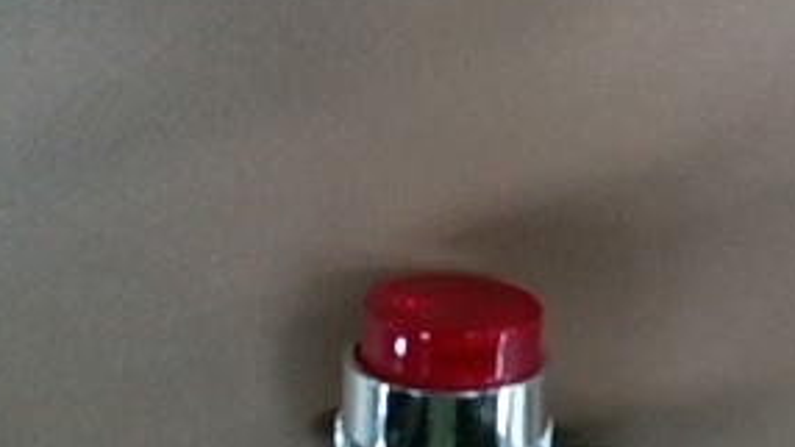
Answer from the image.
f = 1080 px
width across the red button (metres):
0.023
the red button camera depth (metres):
0.133
